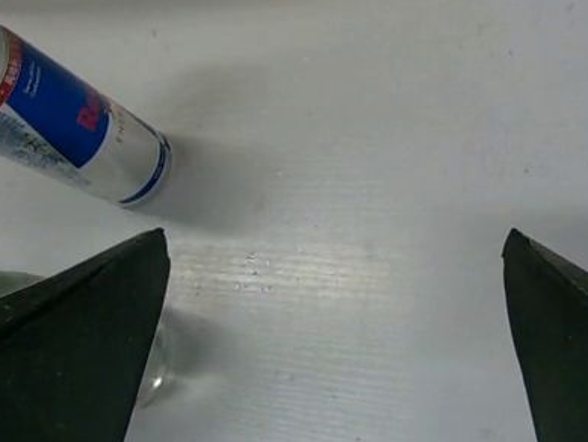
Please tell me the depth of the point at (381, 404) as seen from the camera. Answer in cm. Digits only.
29.6
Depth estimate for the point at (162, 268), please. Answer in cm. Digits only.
15.3
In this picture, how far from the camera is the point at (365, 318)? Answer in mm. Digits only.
309
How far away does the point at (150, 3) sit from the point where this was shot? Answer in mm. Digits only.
414
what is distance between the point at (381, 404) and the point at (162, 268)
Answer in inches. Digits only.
7.1
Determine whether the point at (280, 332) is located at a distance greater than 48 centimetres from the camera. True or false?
False
